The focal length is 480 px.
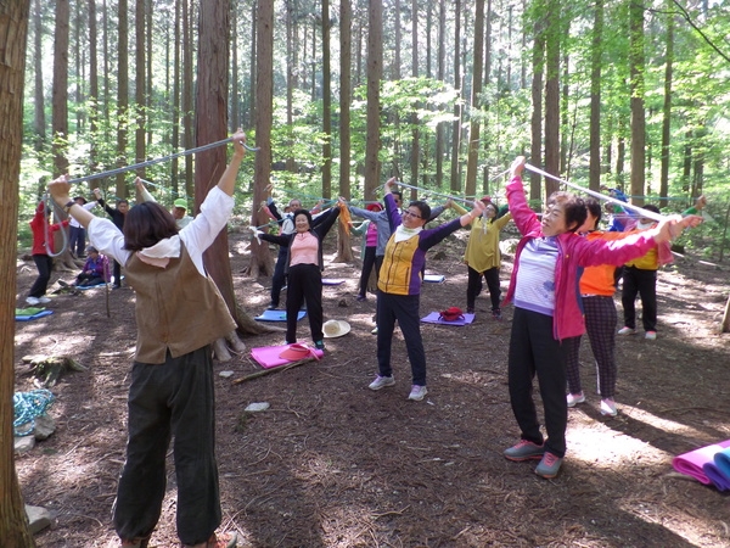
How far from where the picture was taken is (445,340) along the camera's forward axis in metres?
6.92

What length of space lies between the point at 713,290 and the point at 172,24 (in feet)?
100.0

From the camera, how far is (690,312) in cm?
873

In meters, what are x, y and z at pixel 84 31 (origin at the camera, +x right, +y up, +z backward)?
(-16.91, 14.63, -29.12)

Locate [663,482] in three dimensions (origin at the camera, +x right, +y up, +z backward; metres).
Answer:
(2.09, -1.46, -3.38)

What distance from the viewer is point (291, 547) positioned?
2793mm

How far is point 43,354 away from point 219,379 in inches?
107

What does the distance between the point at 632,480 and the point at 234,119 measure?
2584 centimetres

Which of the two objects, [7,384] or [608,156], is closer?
[7,384]

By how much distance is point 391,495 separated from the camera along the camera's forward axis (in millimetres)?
3270

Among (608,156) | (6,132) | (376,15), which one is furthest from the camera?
(608,156)

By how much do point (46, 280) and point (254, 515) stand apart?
27.7 feet

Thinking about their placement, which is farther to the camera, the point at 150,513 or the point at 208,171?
the point at 208,171

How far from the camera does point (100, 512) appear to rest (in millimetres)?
3174

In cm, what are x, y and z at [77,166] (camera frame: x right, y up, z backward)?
(-840, 314, -1411)

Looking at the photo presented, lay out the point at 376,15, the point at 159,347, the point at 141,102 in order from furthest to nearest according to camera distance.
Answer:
the point at 141,102 > the point at 376,15 > the point at 159,347

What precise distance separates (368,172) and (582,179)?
20268mm

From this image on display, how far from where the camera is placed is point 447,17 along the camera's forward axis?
33.1m

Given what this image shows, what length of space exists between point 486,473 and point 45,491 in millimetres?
3157

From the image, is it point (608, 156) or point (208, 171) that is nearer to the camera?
point (208, 171)

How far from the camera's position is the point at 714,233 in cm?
1723

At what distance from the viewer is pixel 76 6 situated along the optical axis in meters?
26.2

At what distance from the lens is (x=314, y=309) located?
6051mm
